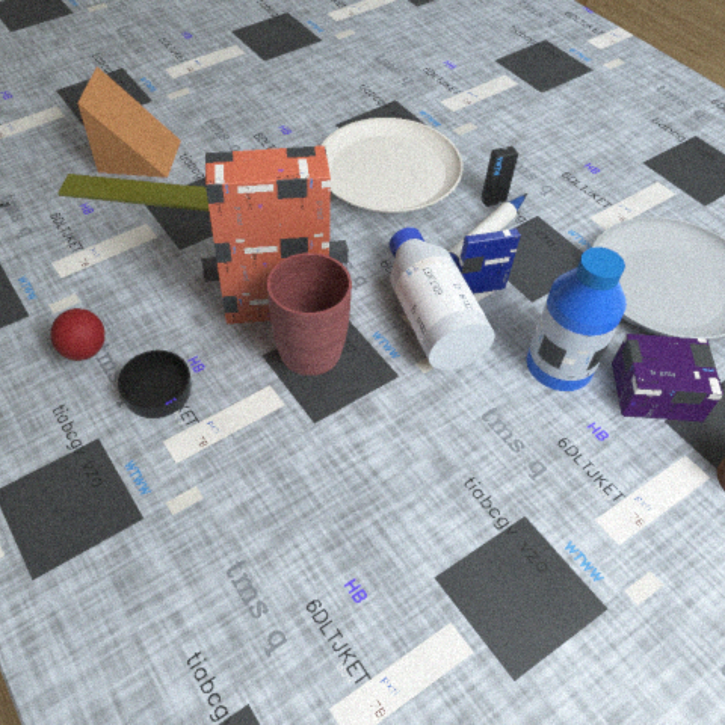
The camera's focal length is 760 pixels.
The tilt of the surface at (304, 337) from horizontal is 88 deg.
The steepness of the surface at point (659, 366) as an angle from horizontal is 0 deg.
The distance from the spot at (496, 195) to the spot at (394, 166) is 0.110 m.
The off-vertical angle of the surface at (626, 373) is 0 deg.
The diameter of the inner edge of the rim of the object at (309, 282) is 0.059 m.
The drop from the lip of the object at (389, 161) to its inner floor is 0.011 m.
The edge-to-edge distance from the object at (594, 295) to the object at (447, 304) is 0.032 m.
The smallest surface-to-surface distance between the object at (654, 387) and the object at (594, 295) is 0.015 m.
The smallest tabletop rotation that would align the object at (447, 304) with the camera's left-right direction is 71 deg.
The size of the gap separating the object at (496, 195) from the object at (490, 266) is 0.100 m.
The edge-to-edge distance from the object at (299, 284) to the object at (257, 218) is 0.004 m.
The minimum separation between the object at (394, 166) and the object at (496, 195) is 0.024 m.
